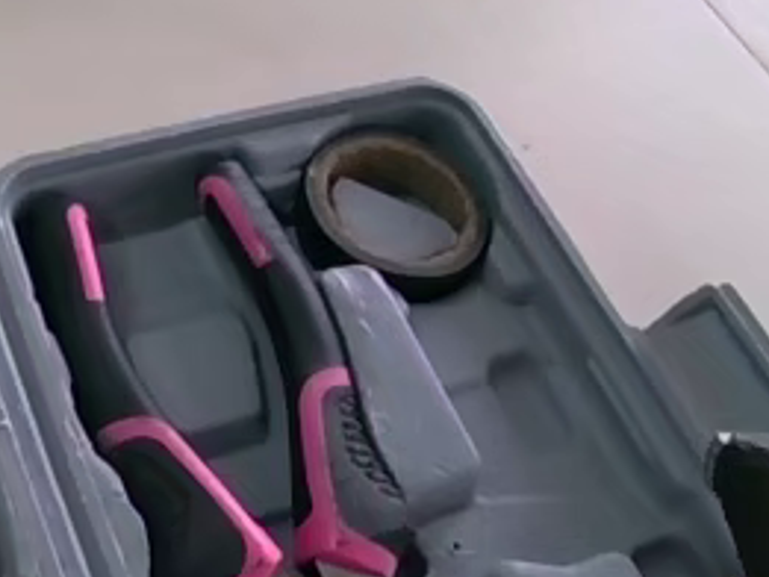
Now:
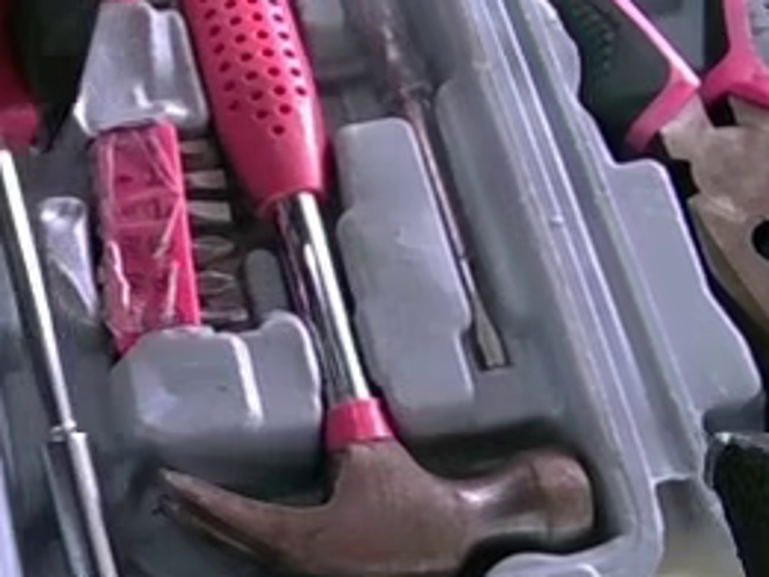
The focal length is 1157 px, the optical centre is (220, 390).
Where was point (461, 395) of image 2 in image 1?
out of view
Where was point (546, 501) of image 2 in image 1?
out of view
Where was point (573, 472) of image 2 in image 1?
out of view
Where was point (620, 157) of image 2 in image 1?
out of view
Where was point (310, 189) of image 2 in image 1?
out of view
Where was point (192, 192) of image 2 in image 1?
out of view
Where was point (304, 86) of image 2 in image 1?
out of view
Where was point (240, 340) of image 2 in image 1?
out of view
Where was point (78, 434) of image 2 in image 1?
out of view
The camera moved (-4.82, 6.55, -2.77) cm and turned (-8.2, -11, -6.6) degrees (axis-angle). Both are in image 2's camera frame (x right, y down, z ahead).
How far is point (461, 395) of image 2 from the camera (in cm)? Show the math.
In image 1: out of view, so can't triangulate
Estimated depth ≈ 20.8 cm
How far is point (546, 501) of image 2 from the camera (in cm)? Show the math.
In image 1: out of view, so can't triangulate
Estimated depth ≈ 20.0 cm
